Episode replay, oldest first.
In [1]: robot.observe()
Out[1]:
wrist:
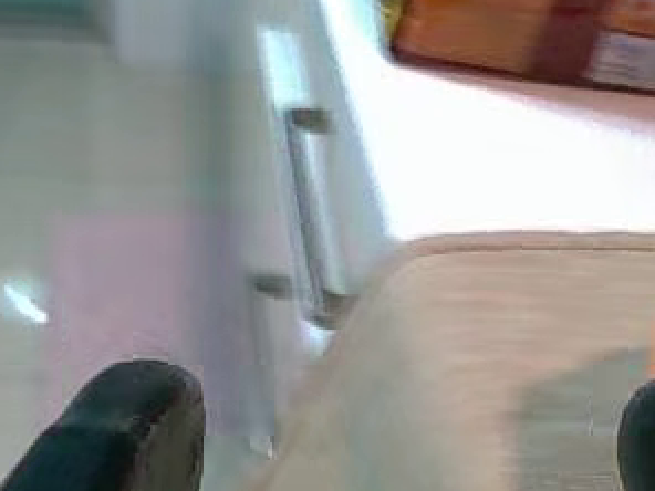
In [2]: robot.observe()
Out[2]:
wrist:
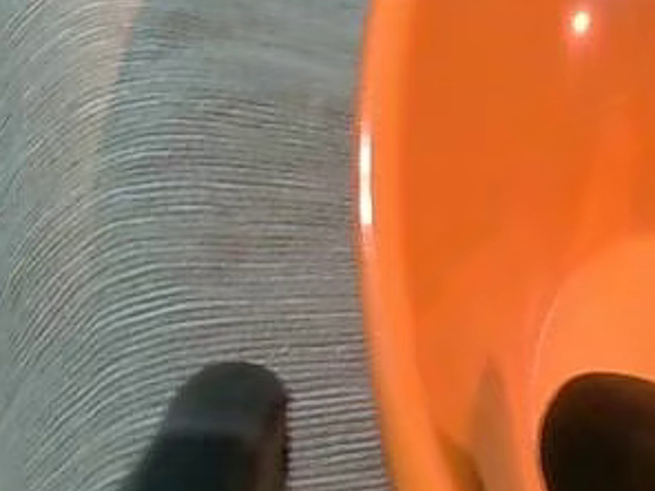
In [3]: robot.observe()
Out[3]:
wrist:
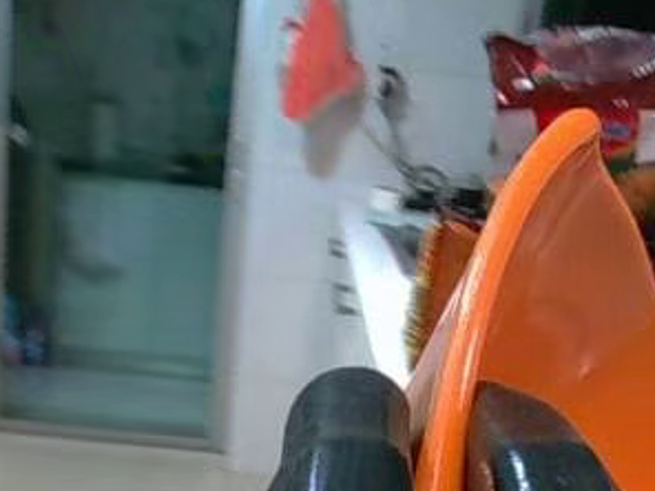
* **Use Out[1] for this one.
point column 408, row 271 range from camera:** 0.312 m
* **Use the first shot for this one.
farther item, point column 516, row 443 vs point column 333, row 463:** point column 333, row 463
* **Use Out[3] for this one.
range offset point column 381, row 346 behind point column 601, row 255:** 0.599 m
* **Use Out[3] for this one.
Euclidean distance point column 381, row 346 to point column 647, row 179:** 0.247 m
